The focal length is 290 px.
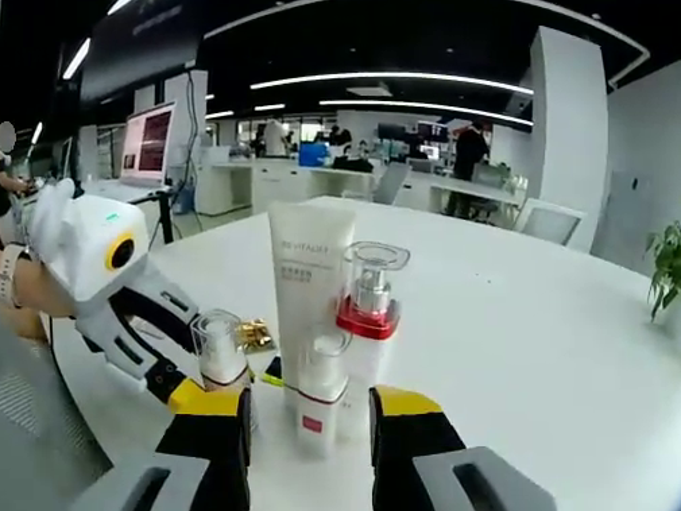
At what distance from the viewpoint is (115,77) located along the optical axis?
0.519 metres

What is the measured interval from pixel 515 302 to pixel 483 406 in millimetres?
281

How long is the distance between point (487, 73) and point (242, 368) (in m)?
5.050

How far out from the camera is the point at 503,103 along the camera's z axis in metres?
4.183

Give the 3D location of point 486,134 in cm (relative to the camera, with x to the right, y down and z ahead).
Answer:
(274.1, -223.1, 446.6)

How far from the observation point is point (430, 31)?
2721 millimetres

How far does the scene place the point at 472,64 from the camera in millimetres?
3293

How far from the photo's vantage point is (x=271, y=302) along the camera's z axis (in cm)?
41.6

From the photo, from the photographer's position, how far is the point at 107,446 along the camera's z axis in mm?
145

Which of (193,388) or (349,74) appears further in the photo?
(349,74)

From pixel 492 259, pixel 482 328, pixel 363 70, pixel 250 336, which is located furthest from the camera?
pixel 363 70

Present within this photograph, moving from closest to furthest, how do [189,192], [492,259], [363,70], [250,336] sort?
[250,336]
[492,259]
[189,192]
[363,70]

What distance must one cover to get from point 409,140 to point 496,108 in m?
1.937

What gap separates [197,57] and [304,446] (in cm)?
71.3

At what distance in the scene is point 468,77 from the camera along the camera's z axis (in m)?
3.639

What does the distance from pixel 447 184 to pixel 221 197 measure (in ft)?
9.081

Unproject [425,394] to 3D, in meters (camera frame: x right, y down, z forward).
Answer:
(0.092, 0.143, 0.265)

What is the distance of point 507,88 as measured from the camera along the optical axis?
3539 millimetres

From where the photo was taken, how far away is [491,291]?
488mm

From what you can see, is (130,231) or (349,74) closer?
(130,231)

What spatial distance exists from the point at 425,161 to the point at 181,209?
3454 mm

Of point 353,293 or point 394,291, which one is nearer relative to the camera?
point 353,293

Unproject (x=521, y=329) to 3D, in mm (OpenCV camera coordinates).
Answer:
(287, 112, 374)
